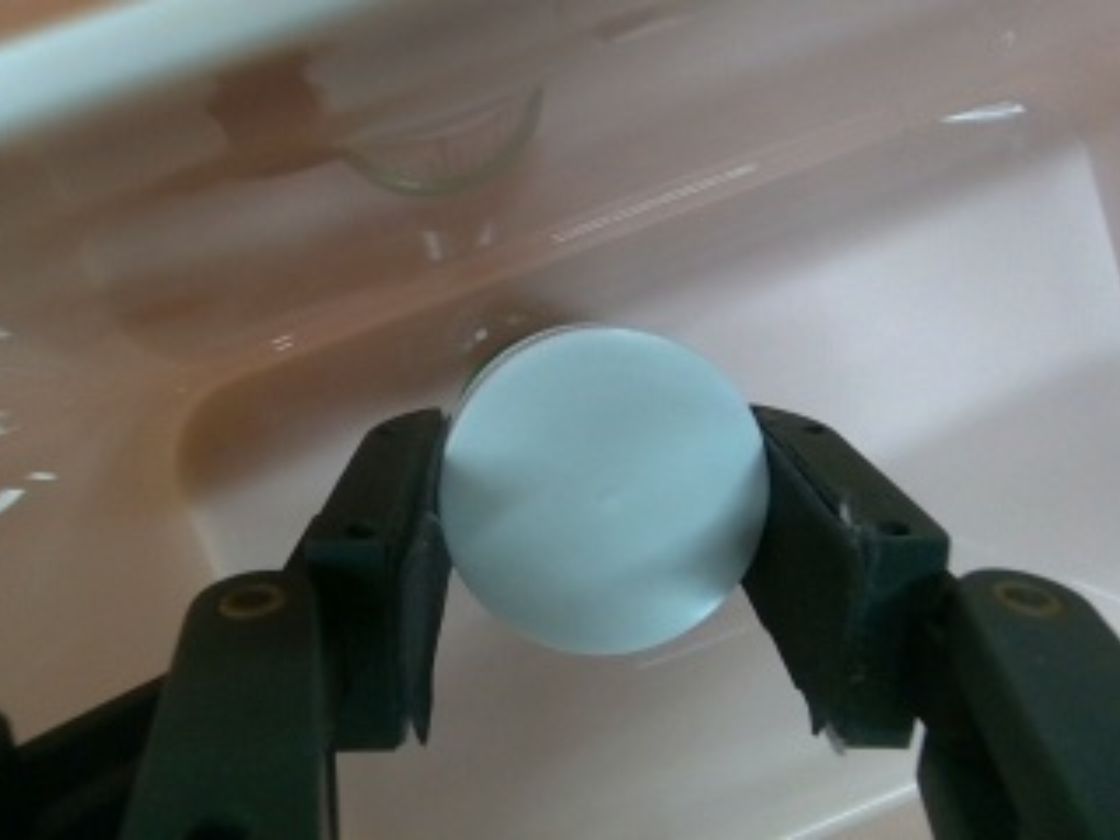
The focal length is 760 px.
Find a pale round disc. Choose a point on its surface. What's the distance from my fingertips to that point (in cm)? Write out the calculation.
Where the fingertips would meet: pixel (586, 470), depth ~ 11.4 cm
Pale round disc: pixel (607, 467), depth ~ 9.0 cm
Ahead = object depth - fingertip depth = 9.0 - 11.4 = -2.4 cm
Right of the fingertips ~ 0.1 cm
Down from the fingertips ~ -0.2 cm
Straight-line distance = sqrt(ahead**2 + right**2 + down**2) = sqrt((-2.4)**2 + 0.1**2 + (-0.2)**2) = 2.4 cm
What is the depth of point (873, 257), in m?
0.159
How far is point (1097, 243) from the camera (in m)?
0.163
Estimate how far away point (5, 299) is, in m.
0.144
